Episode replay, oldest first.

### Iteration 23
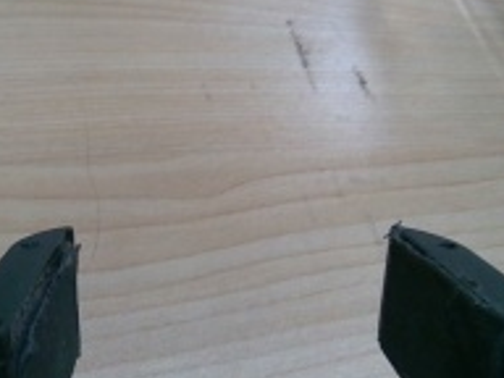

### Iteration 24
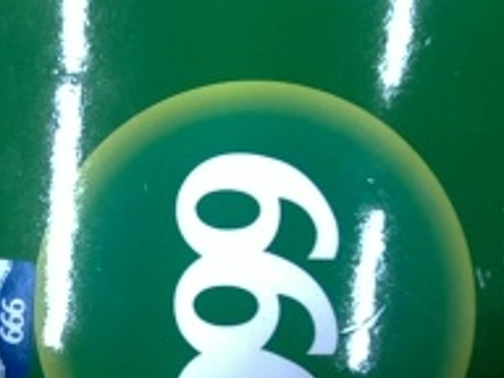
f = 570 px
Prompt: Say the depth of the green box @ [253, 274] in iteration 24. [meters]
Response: 0.071 meters

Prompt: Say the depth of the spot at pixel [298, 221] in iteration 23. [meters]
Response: 0.184 meters

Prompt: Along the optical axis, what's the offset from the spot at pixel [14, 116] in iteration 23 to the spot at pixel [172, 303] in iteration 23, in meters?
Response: -0.031 meters

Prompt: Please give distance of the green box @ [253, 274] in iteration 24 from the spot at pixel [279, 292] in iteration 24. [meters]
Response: 0.004 meters

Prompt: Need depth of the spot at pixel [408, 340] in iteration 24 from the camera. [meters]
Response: 0.073 meters

